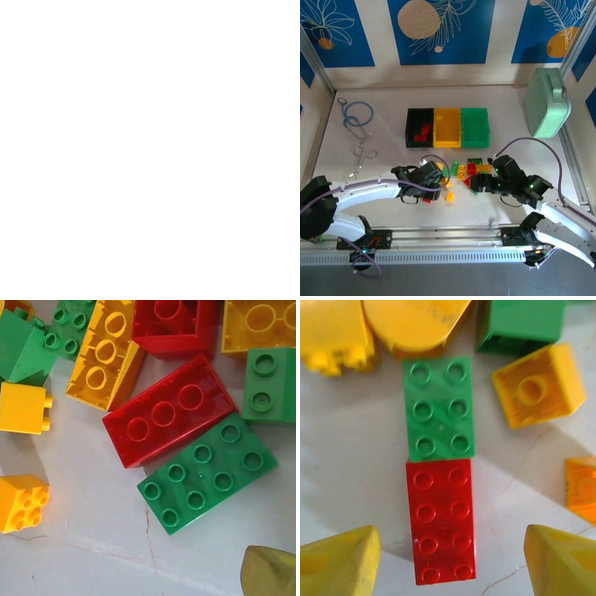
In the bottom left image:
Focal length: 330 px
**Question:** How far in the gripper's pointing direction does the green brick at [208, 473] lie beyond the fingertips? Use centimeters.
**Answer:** About 6.9 cm.

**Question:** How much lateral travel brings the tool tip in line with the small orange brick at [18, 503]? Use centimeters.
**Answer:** Left: 5.8 cm.

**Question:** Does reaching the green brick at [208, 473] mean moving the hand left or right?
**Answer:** Right.

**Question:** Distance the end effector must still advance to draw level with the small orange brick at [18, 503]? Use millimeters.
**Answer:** About 99 mm.

